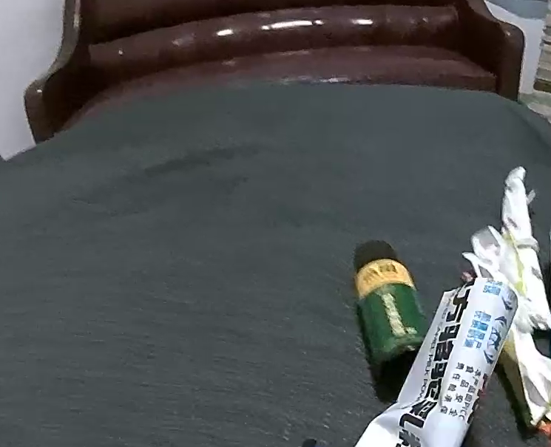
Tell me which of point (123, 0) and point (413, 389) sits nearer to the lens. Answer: Point (413, 389)
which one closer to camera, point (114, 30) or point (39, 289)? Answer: Point (39, 289)
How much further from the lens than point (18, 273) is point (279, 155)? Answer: 2.9 inches
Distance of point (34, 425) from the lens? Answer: 6.1 inches
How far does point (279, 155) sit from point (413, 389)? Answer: 9.7 inches
